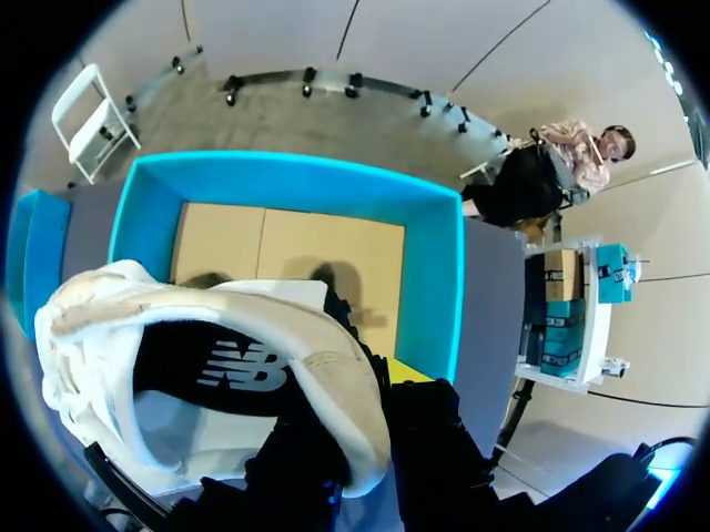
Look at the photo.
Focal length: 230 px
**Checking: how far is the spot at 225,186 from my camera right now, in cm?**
22.5 cm.

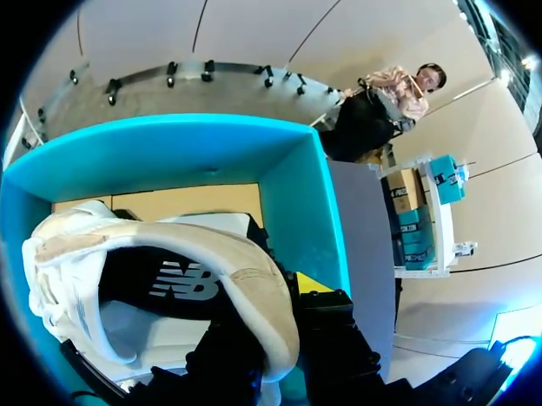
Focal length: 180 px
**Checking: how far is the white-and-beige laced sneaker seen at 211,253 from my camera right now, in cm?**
7.0 cm.

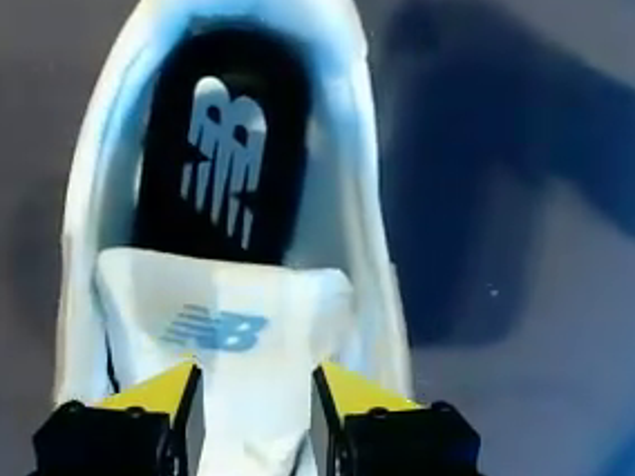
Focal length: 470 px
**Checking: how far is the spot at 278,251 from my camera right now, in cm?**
17.1 cm.

